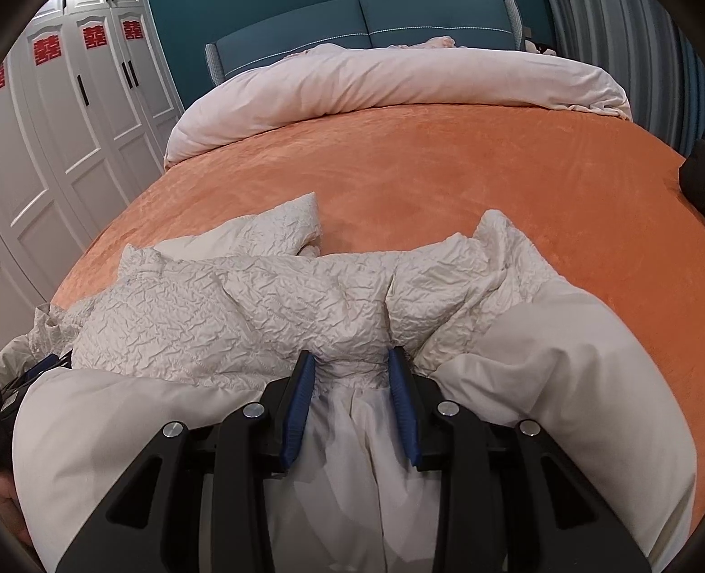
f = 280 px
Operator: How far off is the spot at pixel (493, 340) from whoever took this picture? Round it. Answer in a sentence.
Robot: Along the camera's viewing axis, the spot at pixel (493, 340) is 11cm out.
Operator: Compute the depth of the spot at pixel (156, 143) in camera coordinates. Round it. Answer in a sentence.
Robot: Relative to the camera, the spot at pixel (156, 143) sits at a depth of 136cm.
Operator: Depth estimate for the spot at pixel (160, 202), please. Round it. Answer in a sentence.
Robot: Relative to the camera, the spot at pixel (160, 202) sits at a depth of 53cm.
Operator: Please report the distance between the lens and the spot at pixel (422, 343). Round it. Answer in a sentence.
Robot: Along the camera's viewing axis, the spot at pixel (422, 343) is 13cm out.
